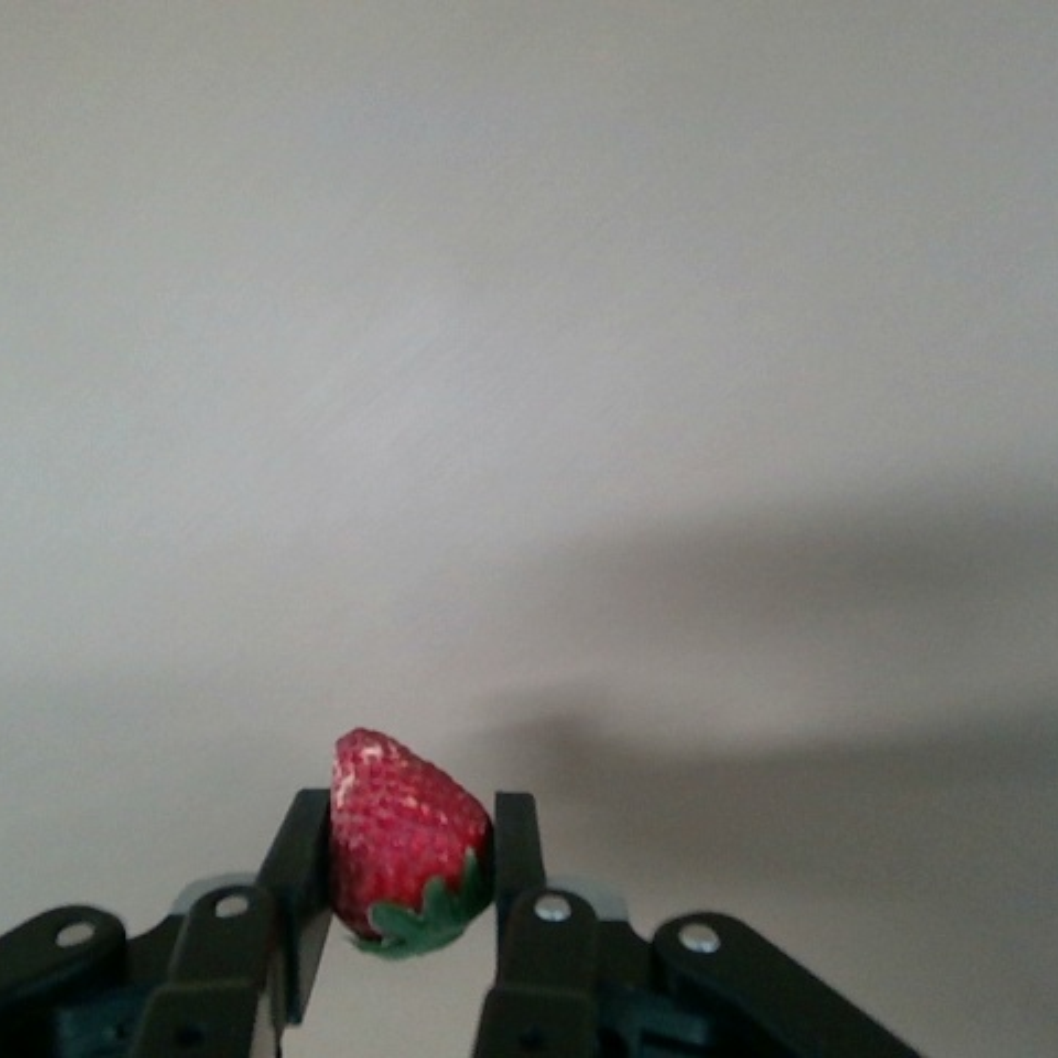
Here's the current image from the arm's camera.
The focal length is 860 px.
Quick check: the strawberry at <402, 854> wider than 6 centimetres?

No

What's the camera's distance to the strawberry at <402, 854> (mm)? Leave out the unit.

136

